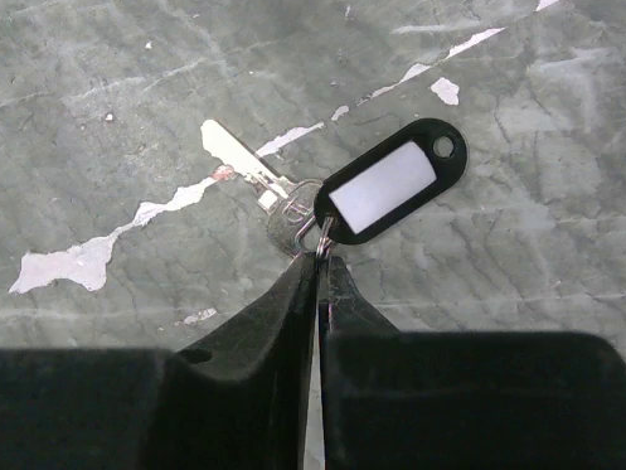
Based on the image, is the black tag less than 1 centimeter across?

nope

Would a person carrying the silver key over to the black tag have to move it toward the right or the left side of the photo?

right

